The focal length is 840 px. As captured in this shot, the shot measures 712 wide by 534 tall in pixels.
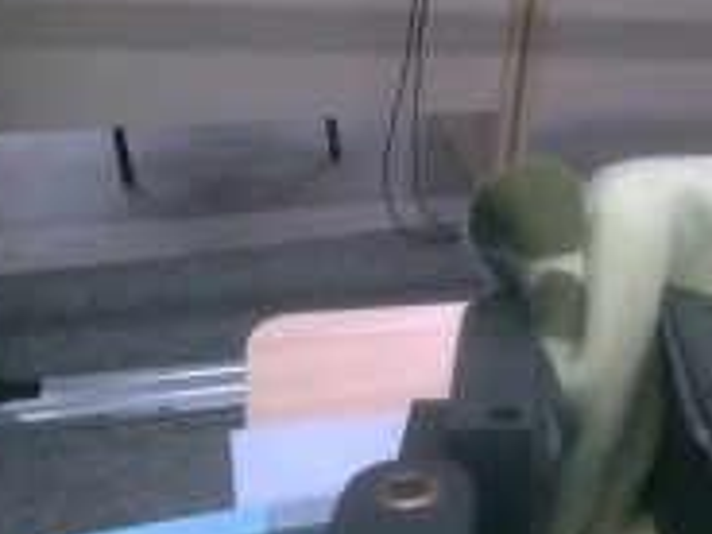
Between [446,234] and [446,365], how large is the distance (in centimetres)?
115.3

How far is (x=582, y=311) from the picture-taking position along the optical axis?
0.094 meters

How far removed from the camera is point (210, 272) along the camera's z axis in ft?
4.840

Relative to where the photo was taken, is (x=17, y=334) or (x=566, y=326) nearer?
(x=566, y=326)

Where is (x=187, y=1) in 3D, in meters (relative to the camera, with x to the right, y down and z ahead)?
(-0.231, -0.379, 1.281)

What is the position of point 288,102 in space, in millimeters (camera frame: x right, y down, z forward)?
(-99, -262, 1395)

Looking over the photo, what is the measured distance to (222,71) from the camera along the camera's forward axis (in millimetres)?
1351

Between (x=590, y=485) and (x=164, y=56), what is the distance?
4.315 feet

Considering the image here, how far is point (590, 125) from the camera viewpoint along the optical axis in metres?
1.561

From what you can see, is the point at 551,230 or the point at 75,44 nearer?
the point at 551,230

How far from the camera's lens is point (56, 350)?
1329mm

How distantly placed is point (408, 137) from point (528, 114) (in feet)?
1.163

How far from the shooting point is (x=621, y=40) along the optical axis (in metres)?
1.439

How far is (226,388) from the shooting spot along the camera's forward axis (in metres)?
1.264

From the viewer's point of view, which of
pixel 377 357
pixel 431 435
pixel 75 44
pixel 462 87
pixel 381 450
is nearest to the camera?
pixel 431 435

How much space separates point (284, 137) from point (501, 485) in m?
1.780

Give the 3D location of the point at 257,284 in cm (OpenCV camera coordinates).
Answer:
(-15.5, 3.1, 145.2)

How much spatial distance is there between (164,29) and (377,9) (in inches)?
12.27

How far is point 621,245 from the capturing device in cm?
9.5

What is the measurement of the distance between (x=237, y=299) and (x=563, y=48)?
699mm

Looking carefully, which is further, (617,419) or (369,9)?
(369,9)

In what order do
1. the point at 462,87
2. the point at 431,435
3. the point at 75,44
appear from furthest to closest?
the point at 462,87
the point at 75,44
the point at 431,435

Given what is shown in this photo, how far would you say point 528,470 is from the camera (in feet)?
0.247
